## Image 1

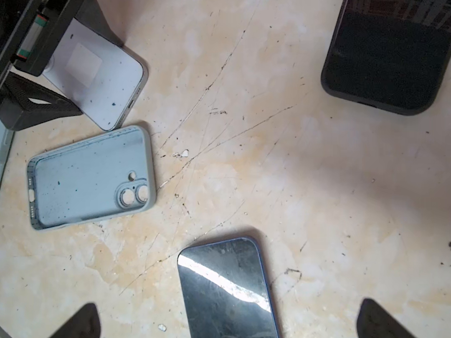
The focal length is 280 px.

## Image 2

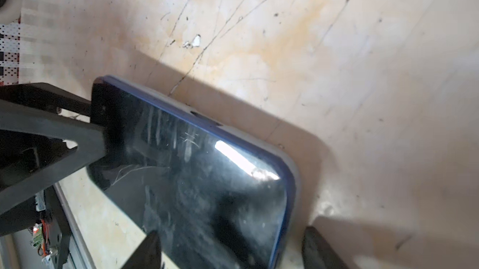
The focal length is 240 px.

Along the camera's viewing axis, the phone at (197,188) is 10.8 cm out.
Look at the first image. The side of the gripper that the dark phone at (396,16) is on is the right.
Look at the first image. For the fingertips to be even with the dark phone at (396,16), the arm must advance 14.8 cm.
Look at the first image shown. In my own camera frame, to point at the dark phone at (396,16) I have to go up.
